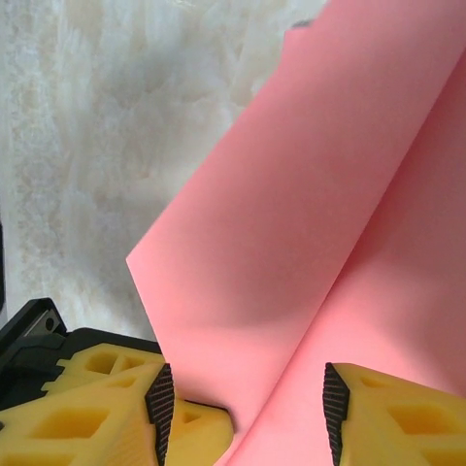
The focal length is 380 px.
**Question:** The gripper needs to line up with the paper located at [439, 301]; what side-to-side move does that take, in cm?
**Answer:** 4.7cm right.

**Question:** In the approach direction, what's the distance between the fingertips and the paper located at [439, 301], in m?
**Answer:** 0.009m.

